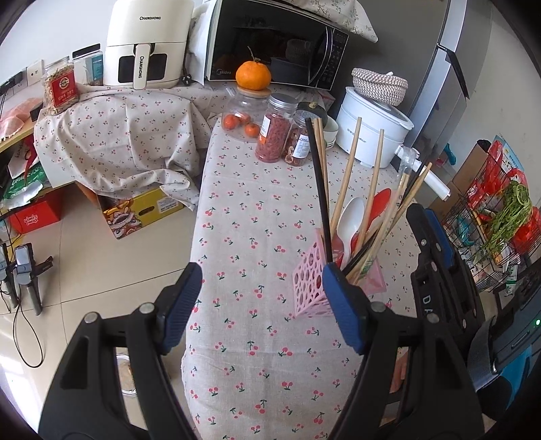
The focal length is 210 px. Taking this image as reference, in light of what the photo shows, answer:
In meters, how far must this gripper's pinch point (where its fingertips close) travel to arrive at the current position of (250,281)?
0.148

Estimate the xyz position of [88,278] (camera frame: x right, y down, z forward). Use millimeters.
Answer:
(-532, 203, 451)

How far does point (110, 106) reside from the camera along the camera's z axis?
36.0cm

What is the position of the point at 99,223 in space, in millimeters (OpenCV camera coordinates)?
(-578, 39, 576)

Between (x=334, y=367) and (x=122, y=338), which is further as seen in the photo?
(x=334, y=367)

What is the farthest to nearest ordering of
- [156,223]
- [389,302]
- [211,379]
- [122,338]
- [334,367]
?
[156,223]
[389,302]
[334,367]
[211,379]
[122,338]

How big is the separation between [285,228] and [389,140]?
15.60 inches

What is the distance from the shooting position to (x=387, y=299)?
277 mm

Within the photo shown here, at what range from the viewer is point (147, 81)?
0.390 m

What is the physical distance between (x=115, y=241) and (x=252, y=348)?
1.938 ft

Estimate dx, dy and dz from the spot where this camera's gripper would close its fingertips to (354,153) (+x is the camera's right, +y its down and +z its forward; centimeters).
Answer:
(9.3, -9.4, 5.7)

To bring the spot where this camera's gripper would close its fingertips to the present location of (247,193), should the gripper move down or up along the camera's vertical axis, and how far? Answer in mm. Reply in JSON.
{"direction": "up", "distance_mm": 70}

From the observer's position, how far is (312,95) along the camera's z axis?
0.672 m

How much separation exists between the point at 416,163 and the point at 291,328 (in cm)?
53.4

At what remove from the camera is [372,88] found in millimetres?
427

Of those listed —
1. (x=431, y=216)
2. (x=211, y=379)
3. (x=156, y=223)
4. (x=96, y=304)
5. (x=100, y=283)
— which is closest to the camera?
(x=431, y=216)

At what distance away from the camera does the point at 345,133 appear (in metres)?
0.522

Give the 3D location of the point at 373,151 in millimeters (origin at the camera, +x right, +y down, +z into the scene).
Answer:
(308, -170, 497)

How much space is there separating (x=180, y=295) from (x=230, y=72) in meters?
0.538

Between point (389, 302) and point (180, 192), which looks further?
point (180, 192)

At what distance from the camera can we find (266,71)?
385mm

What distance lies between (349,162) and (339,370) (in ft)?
0.828

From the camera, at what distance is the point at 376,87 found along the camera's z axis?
41.8 cm

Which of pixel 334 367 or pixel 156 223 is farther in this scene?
pixel 156 223

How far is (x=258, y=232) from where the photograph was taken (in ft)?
1.062

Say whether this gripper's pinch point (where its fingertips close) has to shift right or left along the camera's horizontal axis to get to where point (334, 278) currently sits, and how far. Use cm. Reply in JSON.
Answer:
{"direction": "right", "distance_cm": 3.8}

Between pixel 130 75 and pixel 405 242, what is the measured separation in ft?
2.492
